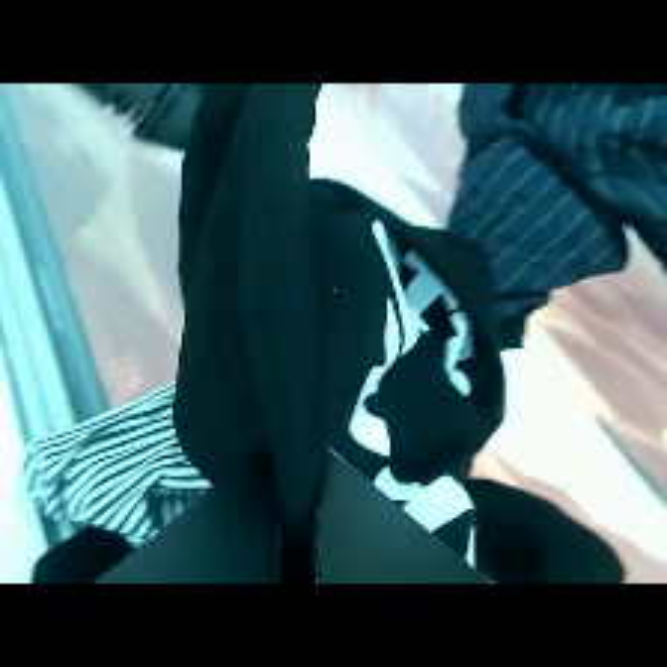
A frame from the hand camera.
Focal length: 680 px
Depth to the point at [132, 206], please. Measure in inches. 27.1 inches
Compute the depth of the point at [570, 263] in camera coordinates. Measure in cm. 53.4 centimeters
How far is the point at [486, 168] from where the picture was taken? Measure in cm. 55.4 centimeters
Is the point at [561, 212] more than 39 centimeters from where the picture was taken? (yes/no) Yes
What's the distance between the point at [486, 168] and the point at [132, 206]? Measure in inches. 13.6 inches
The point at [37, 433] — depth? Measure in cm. 56.0 centimeters
